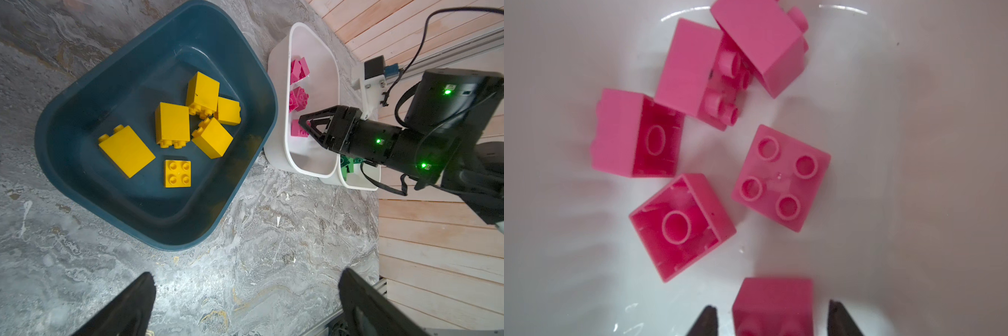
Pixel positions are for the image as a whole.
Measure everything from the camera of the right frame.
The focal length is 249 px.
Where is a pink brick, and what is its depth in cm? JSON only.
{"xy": [773, 313], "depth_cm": 8.5}
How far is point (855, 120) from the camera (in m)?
0.112
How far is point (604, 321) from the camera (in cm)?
12.9
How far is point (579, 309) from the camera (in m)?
0.118
